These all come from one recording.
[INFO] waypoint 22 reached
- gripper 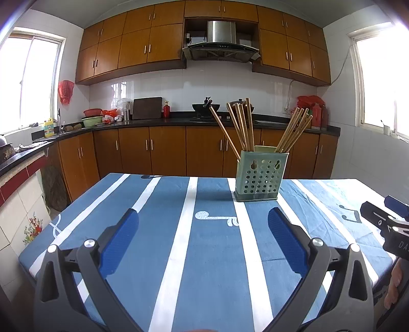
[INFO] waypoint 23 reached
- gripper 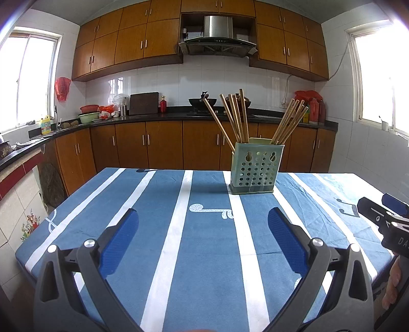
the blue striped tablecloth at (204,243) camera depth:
0.25 m
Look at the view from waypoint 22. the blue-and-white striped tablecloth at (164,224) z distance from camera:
0.31 m
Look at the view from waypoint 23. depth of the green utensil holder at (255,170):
0.39 m
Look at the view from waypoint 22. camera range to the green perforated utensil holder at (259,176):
0.38 m
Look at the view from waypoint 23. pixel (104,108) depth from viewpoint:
1.76 m
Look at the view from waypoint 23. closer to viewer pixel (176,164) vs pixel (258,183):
pixel (258,183)
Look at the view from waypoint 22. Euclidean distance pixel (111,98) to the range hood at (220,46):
1.67 m
